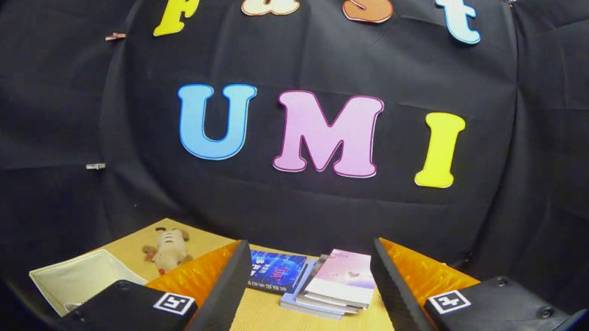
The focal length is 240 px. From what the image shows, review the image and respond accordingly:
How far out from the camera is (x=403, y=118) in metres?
0.757

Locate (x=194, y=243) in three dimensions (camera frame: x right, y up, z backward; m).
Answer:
(-0.378, -0.336, -0.818)

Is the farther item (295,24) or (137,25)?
(137,25)

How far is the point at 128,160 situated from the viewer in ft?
3.435

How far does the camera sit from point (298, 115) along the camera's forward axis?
2.671ft

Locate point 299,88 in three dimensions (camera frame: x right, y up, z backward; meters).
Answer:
(0.015, 0.304, -0.805)

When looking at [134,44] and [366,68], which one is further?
[134,44]

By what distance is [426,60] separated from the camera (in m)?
0.709

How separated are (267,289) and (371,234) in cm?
45.3

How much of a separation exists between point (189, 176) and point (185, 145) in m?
0.149

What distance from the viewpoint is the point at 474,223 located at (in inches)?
30.22

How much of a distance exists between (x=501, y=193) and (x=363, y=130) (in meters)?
0.667

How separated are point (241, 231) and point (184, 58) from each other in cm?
86.8

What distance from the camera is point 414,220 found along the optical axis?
80.0 centimetres

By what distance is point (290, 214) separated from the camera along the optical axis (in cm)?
87.7

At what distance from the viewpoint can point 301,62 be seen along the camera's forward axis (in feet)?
2.588
